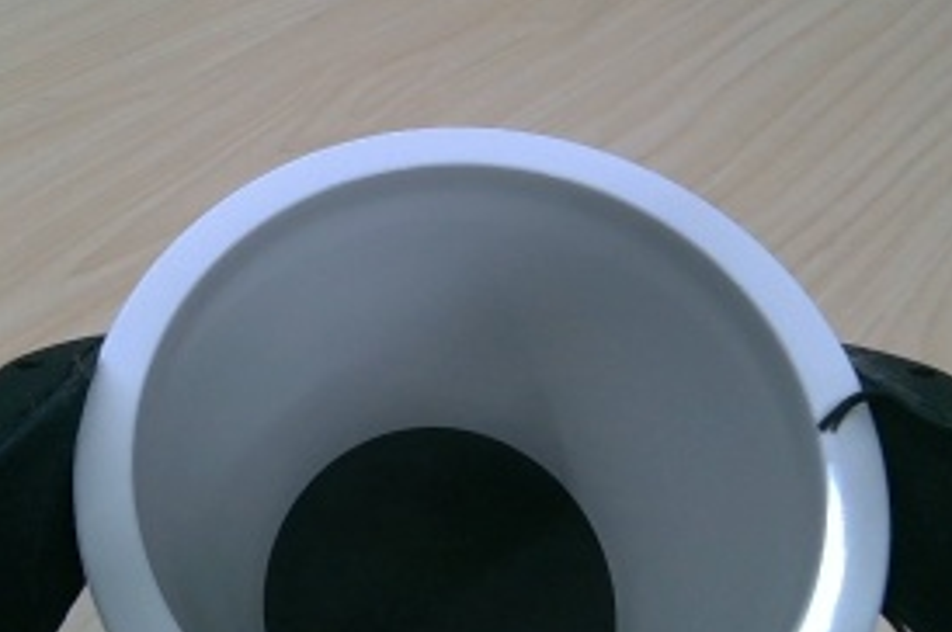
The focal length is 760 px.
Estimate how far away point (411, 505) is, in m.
0.14
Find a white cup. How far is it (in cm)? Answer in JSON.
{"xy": [453, 276], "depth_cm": 11.0}
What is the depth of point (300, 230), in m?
0.10
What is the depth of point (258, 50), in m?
0.27
